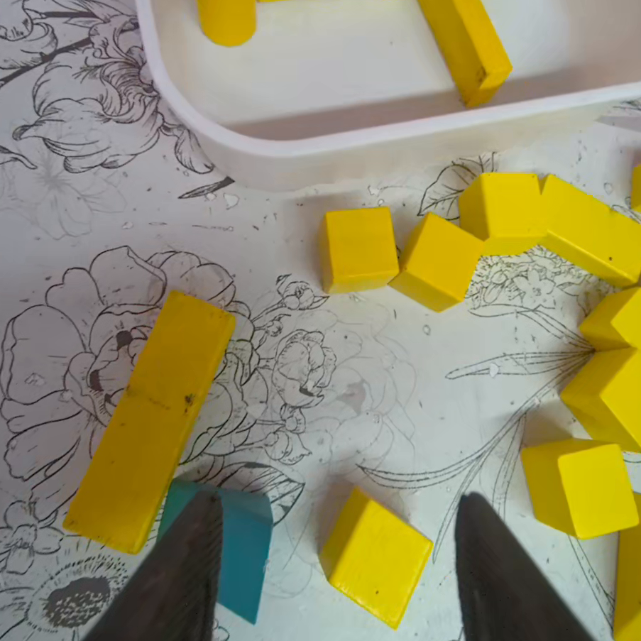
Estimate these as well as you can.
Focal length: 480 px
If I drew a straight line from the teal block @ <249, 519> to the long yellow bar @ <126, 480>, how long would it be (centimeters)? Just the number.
5.2
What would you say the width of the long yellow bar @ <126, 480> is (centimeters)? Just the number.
3.0
